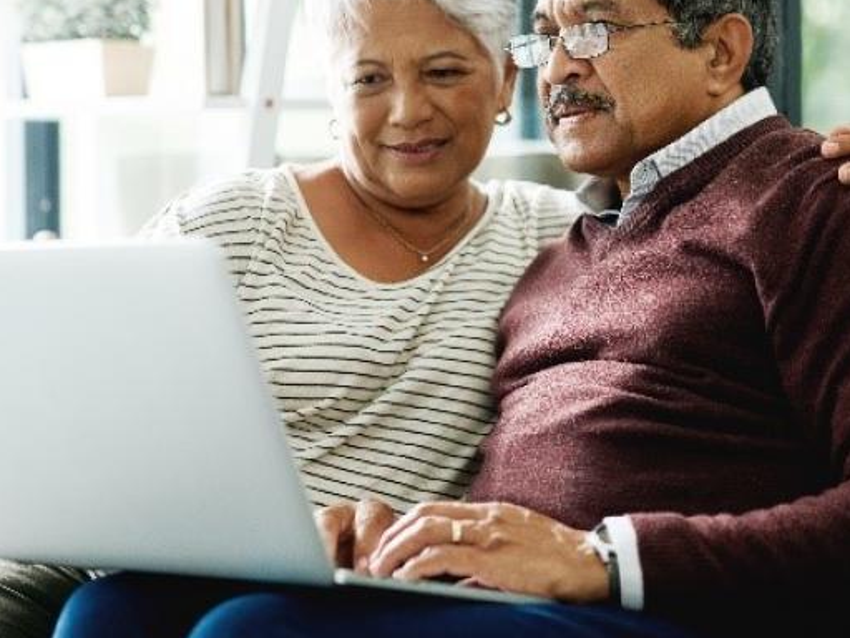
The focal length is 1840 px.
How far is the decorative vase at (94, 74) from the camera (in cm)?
292.4
